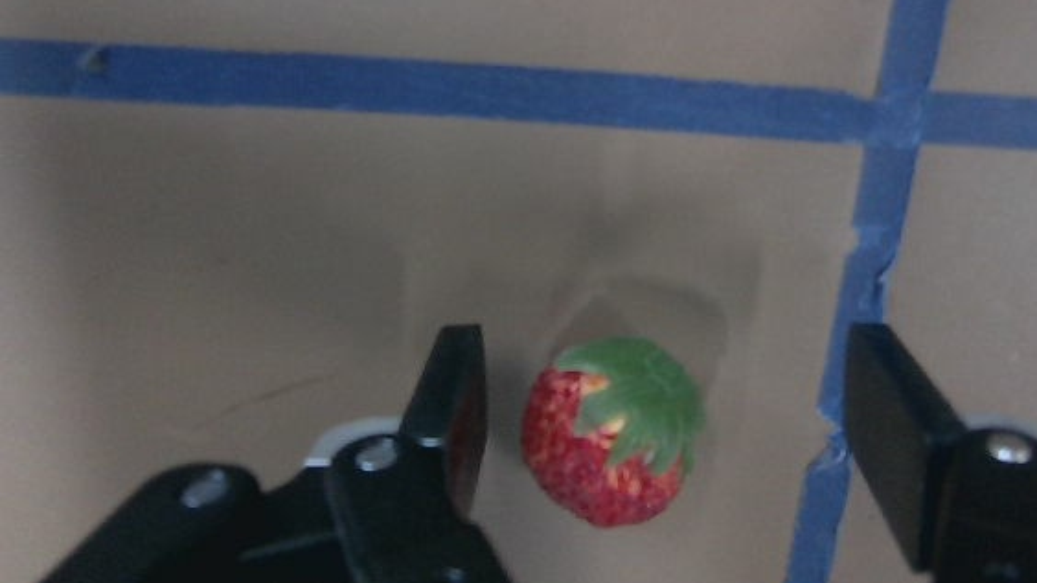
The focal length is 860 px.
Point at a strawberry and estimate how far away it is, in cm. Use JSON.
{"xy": [615, 409], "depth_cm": 14.2}
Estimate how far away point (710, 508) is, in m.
0.179
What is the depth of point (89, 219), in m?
0.153
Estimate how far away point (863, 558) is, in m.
0.185
